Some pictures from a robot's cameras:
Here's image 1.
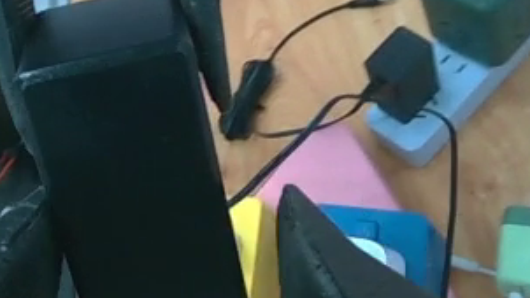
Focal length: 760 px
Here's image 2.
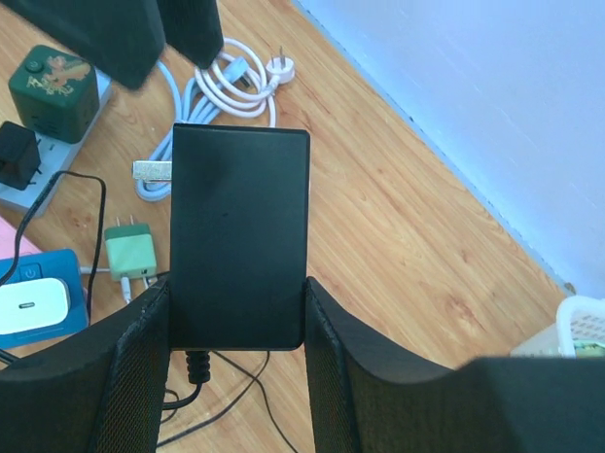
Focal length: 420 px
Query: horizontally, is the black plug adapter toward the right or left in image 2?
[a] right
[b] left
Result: b
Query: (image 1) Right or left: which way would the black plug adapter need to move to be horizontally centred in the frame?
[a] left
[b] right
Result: a
